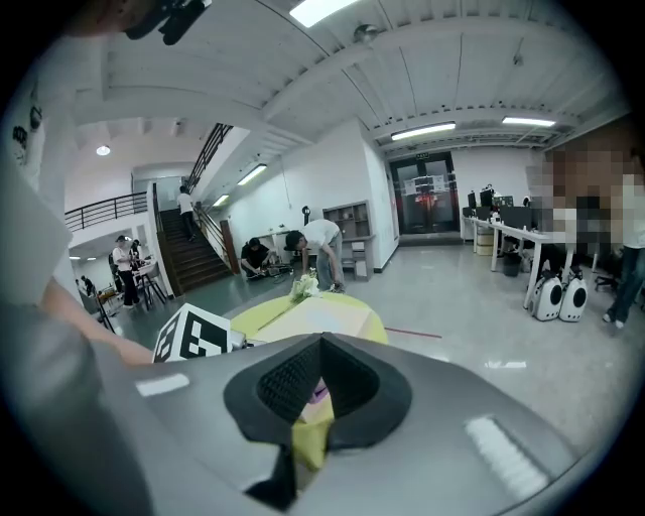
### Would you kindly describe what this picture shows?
A wide-angle view past a gripper shows a bright, white-walled indoor workspace with several people, desks, a staircase and a round yellow-green surface just ahead.

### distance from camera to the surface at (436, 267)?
238cm

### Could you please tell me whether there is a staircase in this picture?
Yes, there is.

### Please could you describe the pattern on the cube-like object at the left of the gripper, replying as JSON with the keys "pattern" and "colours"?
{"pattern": "blocky square marker", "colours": ["black", "white"]}

